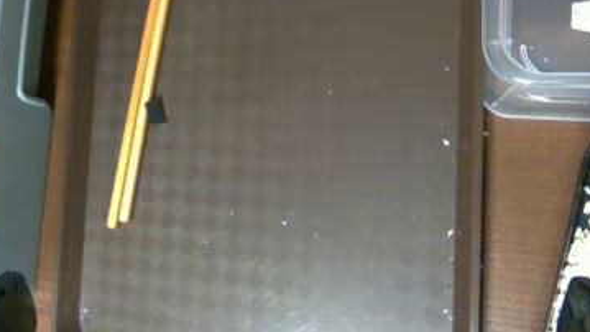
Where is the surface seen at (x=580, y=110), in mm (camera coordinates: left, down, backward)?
(-158, -31, -293)

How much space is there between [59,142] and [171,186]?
11.0 cm

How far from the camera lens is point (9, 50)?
1.262ft

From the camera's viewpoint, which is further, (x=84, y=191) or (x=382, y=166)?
(x=84, y=191)

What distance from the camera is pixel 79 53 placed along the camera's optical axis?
16.10 inches

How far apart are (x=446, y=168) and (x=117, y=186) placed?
0.235m

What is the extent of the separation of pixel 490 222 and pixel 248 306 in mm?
163

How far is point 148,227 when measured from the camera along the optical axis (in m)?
0.389

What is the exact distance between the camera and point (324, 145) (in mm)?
345

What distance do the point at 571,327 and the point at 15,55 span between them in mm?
406

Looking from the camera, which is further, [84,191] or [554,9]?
[84,191]

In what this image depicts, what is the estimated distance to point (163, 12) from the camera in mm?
386

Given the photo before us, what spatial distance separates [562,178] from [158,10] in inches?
11.50

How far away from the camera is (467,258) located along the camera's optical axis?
0.312 meters

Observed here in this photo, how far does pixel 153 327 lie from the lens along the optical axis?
1.262 feet

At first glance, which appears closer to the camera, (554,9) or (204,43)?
(554,9)

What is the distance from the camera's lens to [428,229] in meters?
0.321

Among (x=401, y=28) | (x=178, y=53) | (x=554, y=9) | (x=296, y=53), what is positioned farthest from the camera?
(x=178, y=53)

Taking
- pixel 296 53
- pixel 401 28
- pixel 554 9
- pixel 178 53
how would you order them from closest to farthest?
pixel 554 9
pixel 401 28
pixel 296 53
pixel 178 53

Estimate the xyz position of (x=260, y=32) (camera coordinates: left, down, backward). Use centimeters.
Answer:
(2.4, -9.3, -36.3)

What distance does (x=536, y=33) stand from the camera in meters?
0.300

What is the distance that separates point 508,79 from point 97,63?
0.297m

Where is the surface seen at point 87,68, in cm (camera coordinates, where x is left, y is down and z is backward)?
(16.2, -7.7, -41.0)
